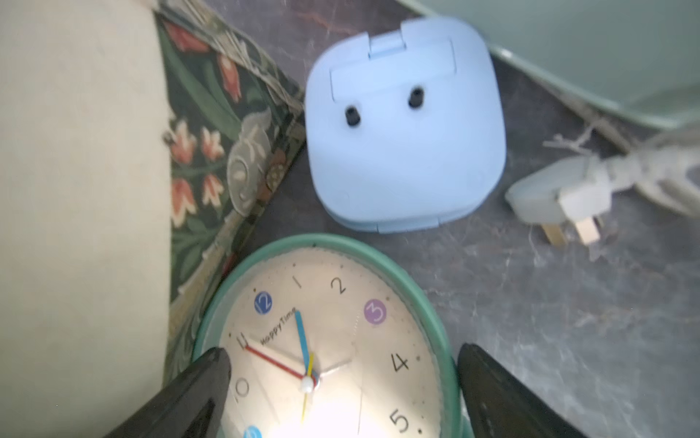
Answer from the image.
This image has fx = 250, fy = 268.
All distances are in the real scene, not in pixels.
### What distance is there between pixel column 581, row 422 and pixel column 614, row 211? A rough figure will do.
~10 cm

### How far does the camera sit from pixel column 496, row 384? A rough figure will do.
~7 cm

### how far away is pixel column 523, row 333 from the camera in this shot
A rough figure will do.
~13 cm

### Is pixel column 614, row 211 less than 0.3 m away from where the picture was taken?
yes

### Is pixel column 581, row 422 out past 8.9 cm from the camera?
yes

